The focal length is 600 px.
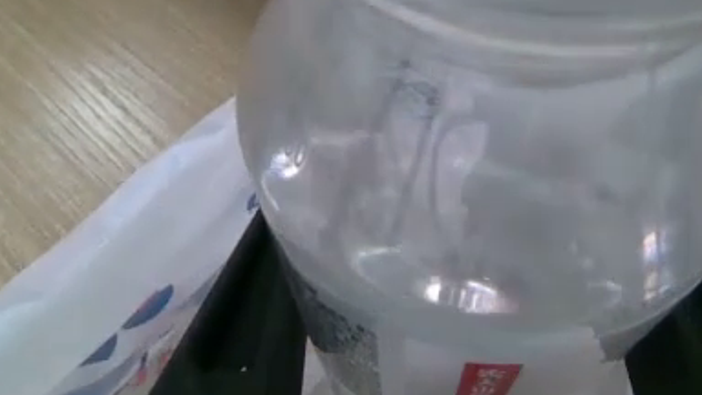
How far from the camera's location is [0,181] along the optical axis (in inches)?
10.32

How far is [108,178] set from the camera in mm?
264

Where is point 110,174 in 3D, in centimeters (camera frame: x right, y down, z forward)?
(-10.2, -1.0, 26.5)

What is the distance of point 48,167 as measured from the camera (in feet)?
0.875

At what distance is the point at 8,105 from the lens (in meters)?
0.285

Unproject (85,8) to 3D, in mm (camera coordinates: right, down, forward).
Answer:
(-136, -97, 321)

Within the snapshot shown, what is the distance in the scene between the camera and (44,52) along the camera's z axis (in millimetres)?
303

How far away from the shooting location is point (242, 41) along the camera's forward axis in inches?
12.25

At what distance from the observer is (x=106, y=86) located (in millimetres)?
293

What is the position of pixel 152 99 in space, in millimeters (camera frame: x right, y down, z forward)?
(-92, -46, 289)

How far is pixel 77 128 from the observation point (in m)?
0.278

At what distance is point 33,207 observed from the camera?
0.256 metres

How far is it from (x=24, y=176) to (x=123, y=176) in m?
0.041
